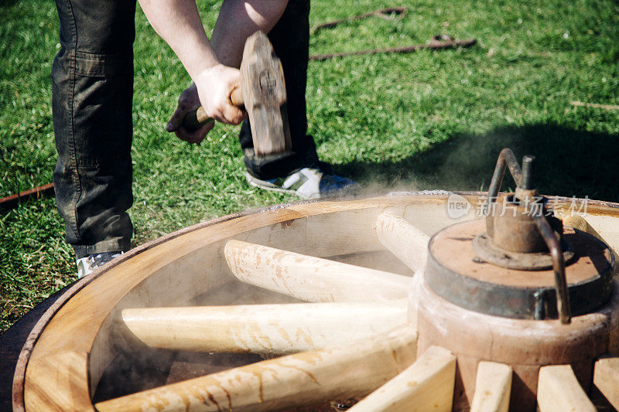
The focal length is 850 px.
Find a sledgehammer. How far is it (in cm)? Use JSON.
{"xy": [258, 97], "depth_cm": 115.9}
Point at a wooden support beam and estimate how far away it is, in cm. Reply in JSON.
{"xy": [263, 325], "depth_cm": 108.0}
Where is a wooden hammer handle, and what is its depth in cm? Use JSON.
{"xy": [201, 114], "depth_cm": 148.9}
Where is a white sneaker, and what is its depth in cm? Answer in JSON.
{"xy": [307, 184], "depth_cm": 206.5}
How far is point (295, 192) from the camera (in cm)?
209.8
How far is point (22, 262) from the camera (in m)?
1.830
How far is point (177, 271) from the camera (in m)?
1.224
